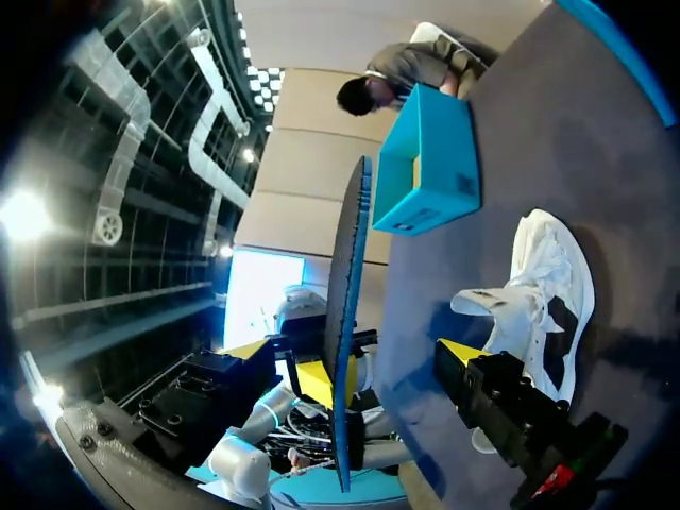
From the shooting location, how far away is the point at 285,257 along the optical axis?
1826mm

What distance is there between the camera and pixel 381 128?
2.24 m

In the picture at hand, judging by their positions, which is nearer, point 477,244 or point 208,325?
point 477,244

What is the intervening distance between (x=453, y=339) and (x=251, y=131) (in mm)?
7000

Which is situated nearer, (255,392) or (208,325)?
(255,392)

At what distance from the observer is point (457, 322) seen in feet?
1.38

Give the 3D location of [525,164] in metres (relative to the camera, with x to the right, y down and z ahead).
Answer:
(0.278, -0.158, 0.261)

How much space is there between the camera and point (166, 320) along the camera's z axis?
12.177 ft

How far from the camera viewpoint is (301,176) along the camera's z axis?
217.2 cm

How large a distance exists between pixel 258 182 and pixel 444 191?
2220 mm

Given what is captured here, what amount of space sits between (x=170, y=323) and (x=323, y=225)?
4.80 metres

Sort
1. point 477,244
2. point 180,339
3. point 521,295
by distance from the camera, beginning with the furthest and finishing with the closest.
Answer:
1. point 180,339
2. point 477,244
3. point 521,295

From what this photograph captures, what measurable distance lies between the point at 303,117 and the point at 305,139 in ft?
0.94

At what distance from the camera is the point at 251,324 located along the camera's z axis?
1702 millimetres

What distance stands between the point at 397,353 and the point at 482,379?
0.71m

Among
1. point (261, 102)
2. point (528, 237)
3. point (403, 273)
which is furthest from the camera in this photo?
point (261, 102)

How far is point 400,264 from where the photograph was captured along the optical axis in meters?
0.82

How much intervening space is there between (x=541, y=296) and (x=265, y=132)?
272.36 inches

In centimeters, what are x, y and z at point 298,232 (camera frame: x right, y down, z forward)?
(-52.4, -26.8, 200.4)

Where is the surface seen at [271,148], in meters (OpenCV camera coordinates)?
(-0.928, -1.257, 2.142)

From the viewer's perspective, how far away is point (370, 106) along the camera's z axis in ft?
2.91

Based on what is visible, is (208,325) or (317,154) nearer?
(317,154)

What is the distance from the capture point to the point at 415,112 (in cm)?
49.1
